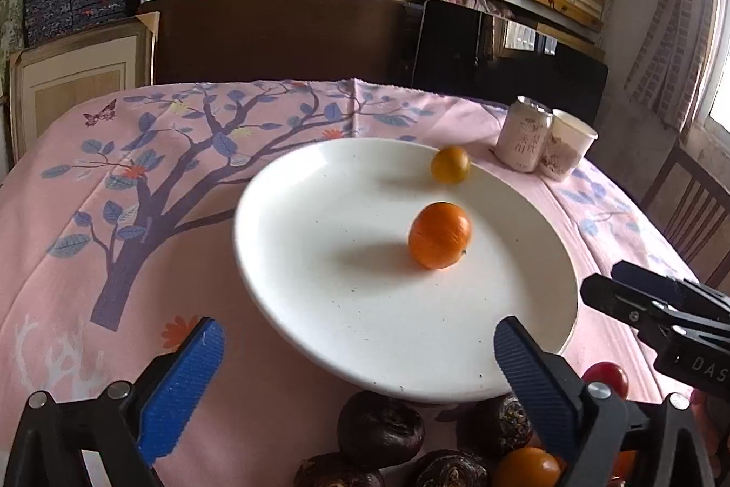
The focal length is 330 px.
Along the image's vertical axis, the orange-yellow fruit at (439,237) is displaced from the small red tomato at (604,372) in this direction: up.
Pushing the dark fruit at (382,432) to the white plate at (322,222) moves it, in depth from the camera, farther
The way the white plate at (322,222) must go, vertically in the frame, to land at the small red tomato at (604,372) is down.
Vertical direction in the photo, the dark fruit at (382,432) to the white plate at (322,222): up.
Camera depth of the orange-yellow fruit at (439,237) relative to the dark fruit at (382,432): farther.
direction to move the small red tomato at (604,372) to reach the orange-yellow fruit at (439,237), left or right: left
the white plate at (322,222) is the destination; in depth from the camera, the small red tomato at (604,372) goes farther
